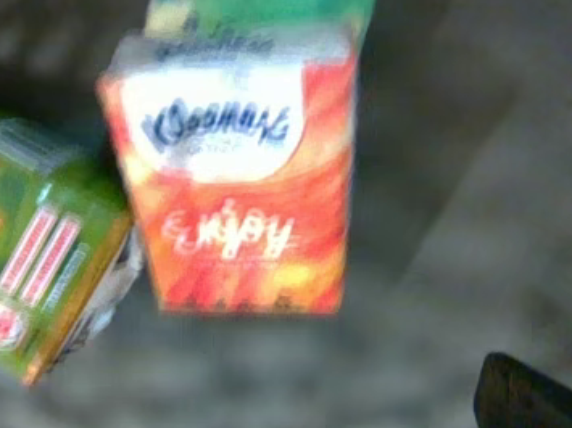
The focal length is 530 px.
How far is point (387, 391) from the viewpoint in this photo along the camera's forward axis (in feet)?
0.57

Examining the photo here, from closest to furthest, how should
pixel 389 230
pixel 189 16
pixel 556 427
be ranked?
pixel 556 427 < pixel 189 16 < pixel 389 230

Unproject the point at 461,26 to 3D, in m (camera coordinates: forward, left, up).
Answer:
(0.156, -0.050, 0.054)

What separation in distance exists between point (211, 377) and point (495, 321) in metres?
0.09

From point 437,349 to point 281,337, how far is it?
49 mm

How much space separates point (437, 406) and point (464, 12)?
0.400ft

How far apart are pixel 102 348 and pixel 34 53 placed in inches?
3.93

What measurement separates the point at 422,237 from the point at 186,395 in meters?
0.09

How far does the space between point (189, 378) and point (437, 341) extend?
0.08 metres

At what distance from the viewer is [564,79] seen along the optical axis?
0.16m

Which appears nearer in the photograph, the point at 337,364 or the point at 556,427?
the point at 556,427

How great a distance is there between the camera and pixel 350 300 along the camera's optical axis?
0.17 m

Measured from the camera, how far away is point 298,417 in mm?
176

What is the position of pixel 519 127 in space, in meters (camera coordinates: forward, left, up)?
(0.161, -0.067, 0.025)

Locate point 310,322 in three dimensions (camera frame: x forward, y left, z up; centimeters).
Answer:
(17.1, -0.7, -3.5)

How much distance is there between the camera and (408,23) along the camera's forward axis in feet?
0.51

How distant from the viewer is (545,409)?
81 millimetres

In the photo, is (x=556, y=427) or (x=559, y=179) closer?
(x=556, y=427)

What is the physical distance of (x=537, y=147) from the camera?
0.16m

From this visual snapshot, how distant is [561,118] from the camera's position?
0.16 metres

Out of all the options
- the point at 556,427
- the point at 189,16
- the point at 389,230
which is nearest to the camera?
the point at 556,427

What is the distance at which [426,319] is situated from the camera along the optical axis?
0.17 metres
